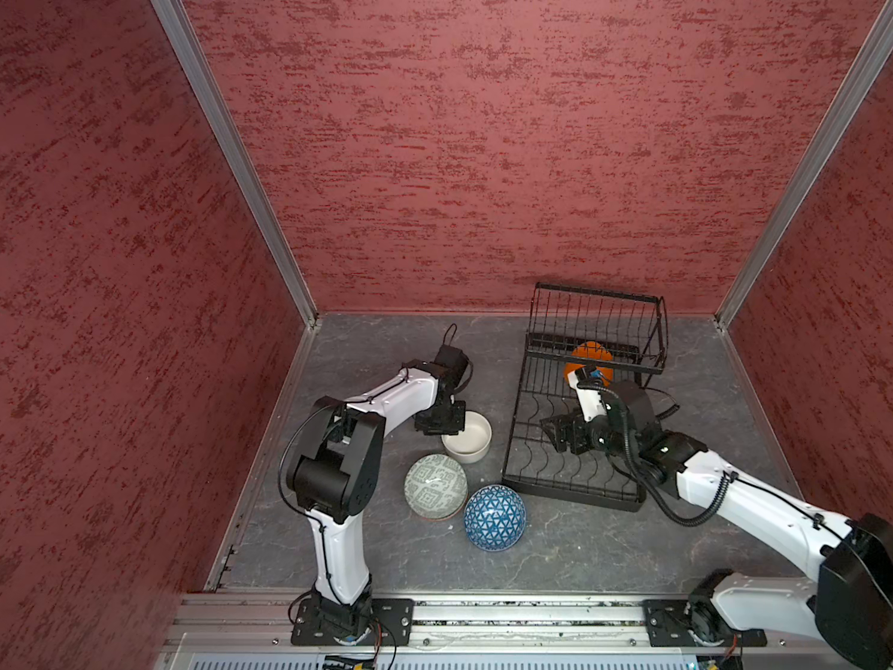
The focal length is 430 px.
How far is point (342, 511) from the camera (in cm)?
52.0
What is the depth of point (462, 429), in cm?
87.8
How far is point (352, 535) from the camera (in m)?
0.590
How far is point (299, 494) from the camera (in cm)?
53.3
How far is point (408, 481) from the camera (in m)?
0.832
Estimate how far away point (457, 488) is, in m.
0.860
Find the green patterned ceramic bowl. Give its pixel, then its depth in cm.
(437, 486), 87.0 cm
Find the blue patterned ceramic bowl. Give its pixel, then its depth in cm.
(495, 517), 84.5 cm
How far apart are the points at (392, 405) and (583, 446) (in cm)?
33.9
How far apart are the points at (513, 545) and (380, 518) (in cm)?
28.3
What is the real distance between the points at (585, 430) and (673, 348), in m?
0.570
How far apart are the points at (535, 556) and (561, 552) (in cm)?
5.0
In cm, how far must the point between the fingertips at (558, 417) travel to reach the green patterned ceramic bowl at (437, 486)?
28.0
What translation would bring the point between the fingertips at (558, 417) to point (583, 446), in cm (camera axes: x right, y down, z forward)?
3.1, 3.7, -9.3
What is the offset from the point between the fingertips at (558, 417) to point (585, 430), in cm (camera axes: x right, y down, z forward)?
3.2, 0.9, -10.0
